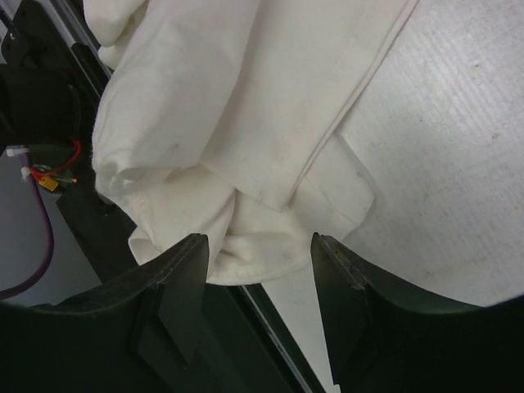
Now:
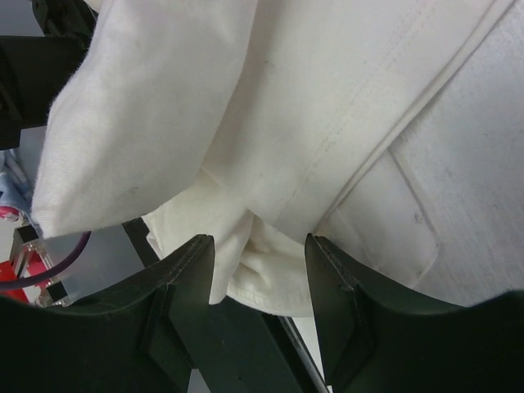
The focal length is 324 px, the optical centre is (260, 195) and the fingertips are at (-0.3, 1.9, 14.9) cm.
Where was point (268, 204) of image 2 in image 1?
[251, 182]
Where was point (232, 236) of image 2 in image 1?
[219, 216]
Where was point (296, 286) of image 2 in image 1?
[274, 252]
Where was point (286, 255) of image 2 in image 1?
[265, 225]
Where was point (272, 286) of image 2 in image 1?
[253, 257]
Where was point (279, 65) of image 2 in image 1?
[257, 80]
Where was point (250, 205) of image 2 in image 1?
[237, 185]
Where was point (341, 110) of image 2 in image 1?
[302, 107]
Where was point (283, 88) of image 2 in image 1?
[261, 95]
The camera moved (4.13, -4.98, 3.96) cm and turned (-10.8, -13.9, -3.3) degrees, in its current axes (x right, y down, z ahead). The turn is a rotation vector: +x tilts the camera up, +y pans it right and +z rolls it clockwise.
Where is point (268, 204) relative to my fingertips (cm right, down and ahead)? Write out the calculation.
Match in image 1: (251, 182)
Lens distortion: small
Without the rotation = (251, 182) rotated by (10.8, 13.9, 3.3) degrees = (334, 120)
Shift in y = 120 − 204 = -84 px
Pixels from centre = 120 − 195 = -75 px
Depth = (focal length × move down − pixels from centre × move ahead) / shift = (324 × (-4.98) − (-75) × 3.96) / (-84) = (-1613.52 − (-297)) / (-84) = -1316.52 / (-84) = 15.7 cm
Right of the camera = (x − centre x) × depth / focal length = (268 − 260) × 15.7 / 324 = 0.4 cm
Down from the camera = (y − centre y) × depth / focal length = (204 − 195) × 15.7 / 324 = 0.4 cm
From the fingertips = (right, down, depth) − fingertips = (0.4, 0.4, 15.7) − (-0.3, 1.9, 14.9) = (0.7, -1.5, 0.8) cm
If I closed now, would that point be between the fingertips? no
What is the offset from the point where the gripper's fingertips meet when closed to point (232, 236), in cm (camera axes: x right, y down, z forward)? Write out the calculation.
Match in image 1: (219, 216)
Lens distortion: small
Without the rotation = (219, 216) rotated by (10.8, 13.9, 3.3) degrees = (299, 154)
Shift in y = 154 − 236 = -82 px
Pixels from centre = 154 − 195 = -41 px
Depth = (focal length × move down − pixels from centre × move ahead) / shift = (324 × (-4.98) − (-41) × 3.96) / (-82) = (-1613.52 − (-162.36)) / (-82) = -1451.16 / (-82) = 17.7 cm
Right of the camera = (x − centre x) × depth / focal length = (232 − 260) × 17.7 / 324 = -1.5 cm
Down from the camera = (y − centre y) × depth / focal length = (236 − 195) × 17.7 / 324 = 2.2 cm
From the fingertips = (right, down, depth) − fingertips = (-1.5, 2.2, 17.7) − (-0.3, 1.9, 14.9) = (-1.2, 0.3, 2.8) cm
If I closed now, would that point be between the fingertips? no
